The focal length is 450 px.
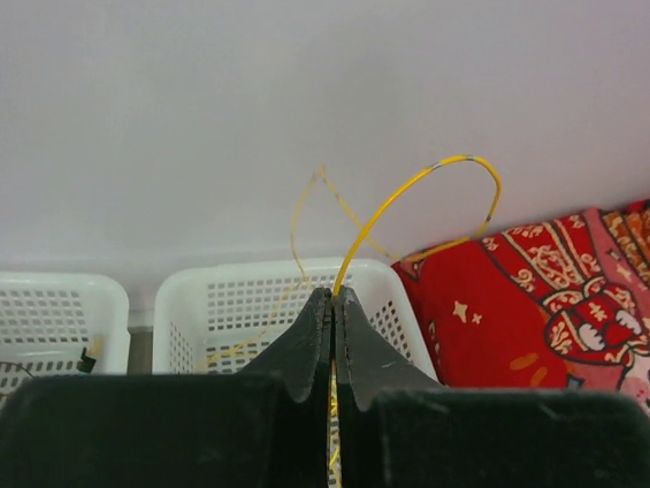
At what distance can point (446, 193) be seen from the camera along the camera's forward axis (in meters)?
0.495

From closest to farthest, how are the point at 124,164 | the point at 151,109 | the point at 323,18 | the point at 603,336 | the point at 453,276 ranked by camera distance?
the point at 323,18 → the point at 151,109 → the point at 124,164 → the point at 603,336 → the point at 453,276

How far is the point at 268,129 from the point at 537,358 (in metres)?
0.345

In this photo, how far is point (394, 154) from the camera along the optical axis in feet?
1.399

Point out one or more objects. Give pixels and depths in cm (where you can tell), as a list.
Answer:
- thin yellow cable (392,198)
- pale wall (303,78): 33.7 cm

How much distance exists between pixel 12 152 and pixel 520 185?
1.613ft

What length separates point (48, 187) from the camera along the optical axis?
37.0 centimetres

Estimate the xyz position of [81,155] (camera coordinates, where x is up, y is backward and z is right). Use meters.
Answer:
(0.069, -0.351, -0.191)

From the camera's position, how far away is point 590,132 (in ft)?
1.510

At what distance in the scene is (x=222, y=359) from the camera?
52.0cm

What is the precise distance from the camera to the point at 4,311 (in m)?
0.440

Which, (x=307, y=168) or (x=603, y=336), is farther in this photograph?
(x=603, y=336)

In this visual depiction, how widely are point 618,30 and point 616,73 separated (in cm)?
4.9

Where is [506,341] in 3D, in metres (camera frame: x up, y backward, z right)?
(-0.102, -0.468, 0.191)

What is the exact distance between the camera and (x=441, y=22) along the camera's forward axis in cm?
32.1

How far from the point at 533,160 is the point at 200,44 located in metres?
0.358

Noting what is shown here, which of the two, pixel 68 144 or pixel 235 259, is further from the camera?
pixel 235 259

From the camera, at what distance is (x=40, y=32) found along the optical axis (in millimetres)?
272
